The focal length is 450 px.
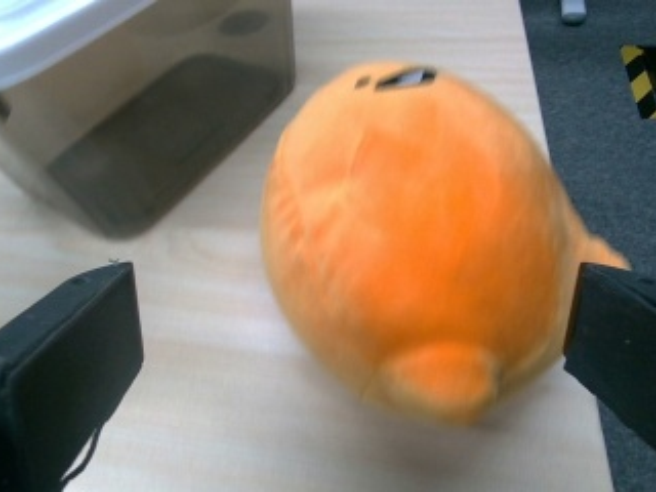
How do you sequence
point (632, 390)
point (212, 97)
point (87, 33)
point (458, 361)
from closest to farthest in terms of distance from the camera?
point (632, 390) → point (458, 361) → point (87, 33) → point (212, 97)

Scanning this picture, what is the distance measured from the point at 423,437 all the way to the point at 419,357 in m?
0.087

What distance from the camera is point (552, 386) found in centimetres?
20.1

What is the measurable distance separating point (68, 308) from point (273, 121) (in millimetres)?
283

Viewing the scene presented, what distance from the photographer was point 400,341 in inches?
4.97

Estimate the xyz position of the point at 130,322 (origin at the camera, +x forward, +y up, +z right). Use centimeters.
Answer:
(7.9, -1.4, -3.6)

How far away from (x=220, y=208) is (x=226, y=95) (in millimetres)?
72

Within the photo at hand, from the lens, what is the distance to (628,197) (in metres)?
1.041

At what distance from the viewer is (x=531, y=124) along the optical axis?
30.1cm

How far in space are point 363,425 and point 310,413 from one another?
2.5 centimetres

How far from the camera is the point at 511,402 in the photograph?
198 millimetres

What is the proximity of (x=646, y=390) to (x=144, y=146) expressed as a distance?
24.4cm

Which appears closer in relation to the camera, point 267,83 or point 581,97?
point 267,83

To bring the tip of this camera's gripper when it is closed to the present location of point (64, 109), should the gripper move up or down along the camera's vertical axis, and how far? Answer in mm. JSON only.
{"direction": "up", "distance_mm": 69}

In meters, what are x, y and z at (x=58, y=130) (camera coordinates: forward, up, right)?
(0.203, 0.054, -0.126)

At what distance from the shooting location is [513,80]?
331mm

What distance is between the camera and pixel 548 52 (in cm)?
141.5

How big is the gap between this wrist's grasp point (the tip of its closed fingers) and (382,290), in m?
0.018

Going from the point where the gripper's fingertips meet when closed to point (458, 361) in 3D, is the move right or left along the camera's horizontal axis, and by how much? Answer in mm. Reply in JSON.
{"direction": "right", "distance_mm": 31}

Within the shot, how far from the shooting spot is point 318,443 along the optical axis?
195 mm

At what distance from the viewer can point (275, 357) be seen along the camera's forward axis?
0.723 ft

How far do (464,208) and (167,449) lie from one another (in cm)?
16.8

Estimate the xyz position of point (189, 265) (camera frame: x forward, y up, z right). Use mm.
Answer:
(258, -11, -81)

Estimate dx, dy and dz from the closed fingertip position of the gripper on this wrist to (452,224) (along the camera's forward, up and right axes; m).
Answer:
(0.013, 0.012, 0.030)

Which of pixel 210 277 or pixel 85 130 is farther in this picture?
pixel 210 277

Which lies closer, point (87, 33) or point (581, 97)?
point (87, 33)

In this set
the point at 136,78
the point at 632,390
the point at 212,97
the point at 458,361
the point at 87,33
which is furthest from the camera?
the point at 212,97
